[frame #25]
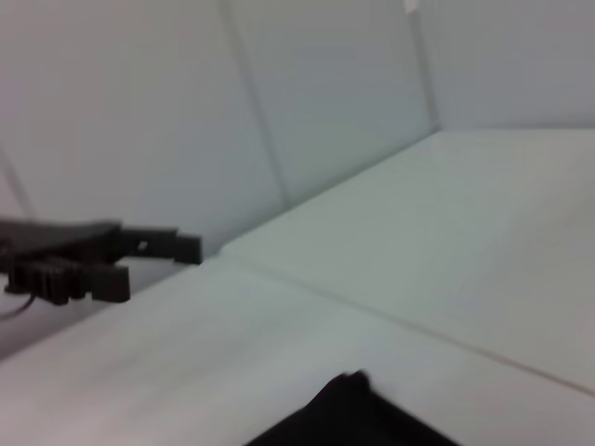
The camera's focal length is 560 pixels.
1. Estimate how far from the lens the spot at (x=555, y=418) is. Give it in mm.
411 millimeters
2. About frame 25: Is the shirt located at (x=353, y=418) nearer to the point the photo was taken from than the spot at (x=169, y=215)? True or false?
true
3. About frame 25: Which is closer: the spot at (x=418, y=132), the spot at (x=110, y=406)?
the spot at (x=110, y=406)
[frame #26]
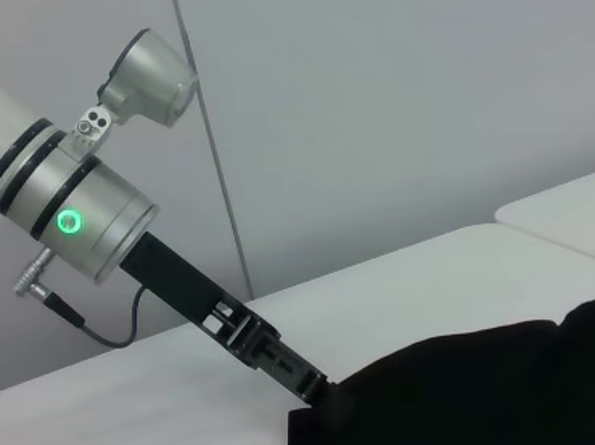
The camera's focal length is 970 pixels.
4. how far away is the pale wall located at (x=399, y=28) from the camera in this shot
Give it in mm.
846 millimeters
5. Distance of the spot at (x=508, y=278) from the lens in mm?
723 millimeters
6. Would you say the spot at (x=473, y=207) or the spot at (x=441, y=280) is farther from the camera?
the spot at (x=473, y=207)
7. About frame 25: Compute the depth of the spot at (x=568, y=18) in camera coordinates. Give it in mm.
874 millimeters
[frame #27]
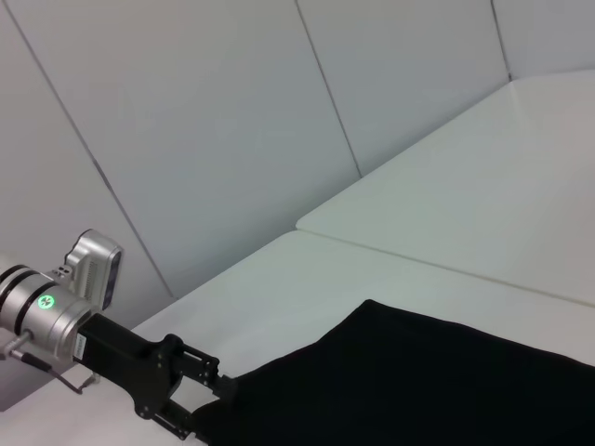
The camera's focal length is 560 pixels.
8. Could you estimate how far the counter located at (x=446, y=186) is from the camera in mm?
803 millimeters
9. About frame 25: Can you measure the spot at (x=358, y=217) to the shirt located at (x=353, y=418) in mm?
444 millimeters
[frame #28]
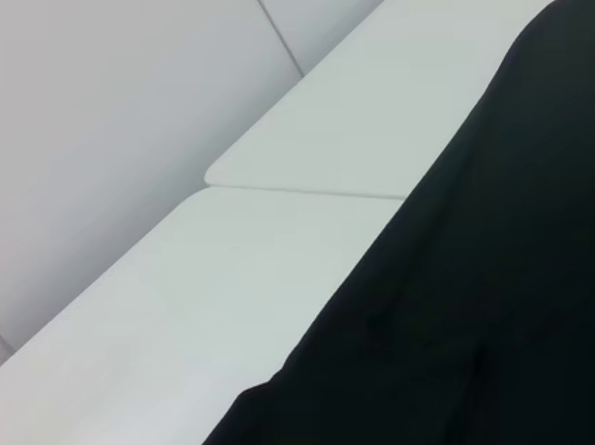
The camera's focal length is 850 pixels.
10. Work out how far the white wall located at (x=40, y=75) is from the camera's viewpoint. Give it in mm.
734 millimeters
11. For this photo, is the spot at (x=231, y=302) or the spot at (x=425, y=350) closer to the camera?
the spot at (x=425, y=350)
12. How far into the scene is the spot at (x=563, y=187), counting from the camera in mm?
472 millimeters
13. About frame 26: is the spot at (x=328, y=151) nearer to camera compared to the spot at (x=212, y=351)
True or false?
false
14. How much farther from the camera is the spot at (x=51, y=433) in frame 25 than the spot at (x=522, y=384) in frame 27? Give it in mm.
129 millimeters
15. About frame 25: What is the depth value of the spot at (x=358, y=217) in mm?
861 millimeters
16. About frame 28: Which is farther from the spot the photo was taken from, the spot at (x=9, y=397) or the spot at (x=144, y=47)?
the spot at (x=144, y=47)
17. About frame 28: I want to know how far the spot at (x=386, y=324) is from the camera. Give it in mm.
453 millimeters
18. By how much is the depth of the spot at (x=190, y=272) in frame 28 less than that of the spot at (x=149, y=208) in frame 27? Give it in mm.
208 millimeters
